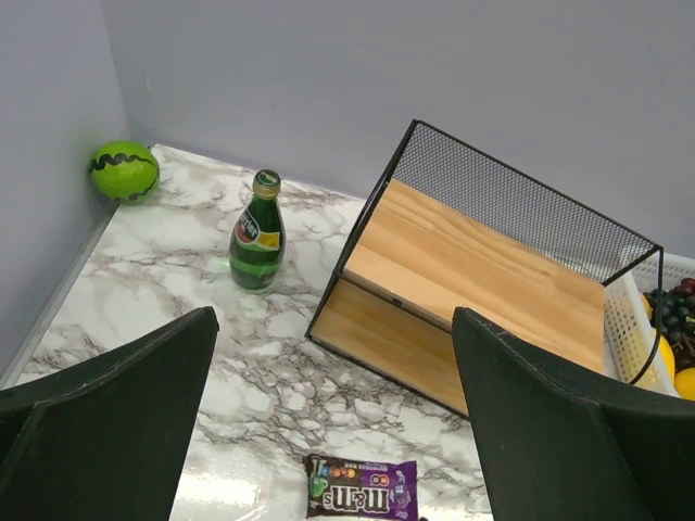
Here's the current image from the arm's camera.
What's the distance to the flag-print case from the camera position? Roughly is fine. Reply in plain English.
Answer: I don't see a flag-print case.
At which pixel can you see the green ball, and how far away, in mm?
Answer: 125,169, 532 millimeters
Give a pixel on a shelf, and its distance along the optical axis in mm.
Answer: 478,272, 462 millimeters
